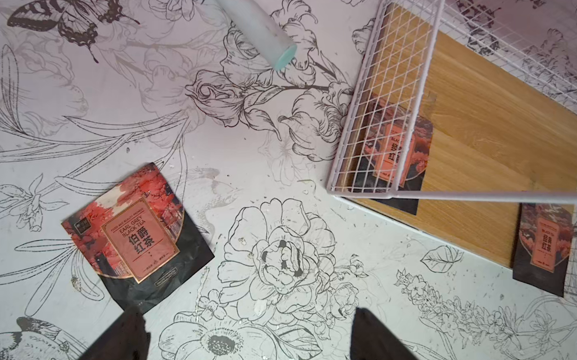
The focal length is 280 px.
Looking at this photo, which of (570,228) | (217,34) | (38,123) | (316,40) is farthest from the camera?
(570,228)

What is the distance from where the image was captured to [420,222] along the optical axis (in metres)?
0.284

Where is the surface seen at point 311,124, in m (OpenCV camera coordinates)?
(0.019, -0.049, 0.262)

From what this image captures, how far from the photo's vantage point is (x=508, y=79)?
33.5cm

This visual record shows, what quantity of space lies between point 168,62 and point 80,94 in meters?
0.071

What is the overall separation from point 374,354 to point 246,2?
0.750ft

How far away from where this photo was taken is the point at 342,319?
0.881ft

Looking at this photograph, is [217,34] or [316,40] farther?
[316,40]

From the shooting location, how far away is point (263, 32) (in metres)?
0.212

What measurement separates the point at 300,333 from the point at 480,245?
201 mm

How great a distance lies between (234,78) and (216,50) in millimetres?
27

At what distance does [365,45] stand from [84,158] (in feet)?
0.897

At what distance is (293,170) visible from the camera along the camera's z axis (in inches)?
10.00

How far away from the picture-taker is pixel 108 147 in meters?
0.197

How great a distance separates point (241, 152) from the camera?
236 millimetres

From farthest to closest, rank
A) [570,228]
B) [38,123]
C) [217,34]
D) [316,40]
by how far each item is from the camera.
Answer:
[570,228] > [316,40] > [217,34] > [38,123]

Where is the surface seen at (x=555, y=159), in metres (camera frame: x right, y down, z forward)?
(0.295, -0.023, 0.355)

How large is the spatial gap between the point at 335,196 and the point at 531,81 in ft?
0.955

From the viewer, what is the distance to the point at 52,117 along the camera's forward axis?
184 millimetres

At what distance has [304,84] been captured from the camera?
260 mm

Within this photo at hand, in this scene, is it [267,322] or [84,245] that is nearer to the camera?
[84,245]

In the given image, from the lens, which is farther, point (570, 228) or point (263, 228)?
point (570, 228)

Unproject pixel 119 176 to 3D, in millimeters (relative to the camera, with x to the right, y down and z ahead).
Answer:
(-132, -3, 200)
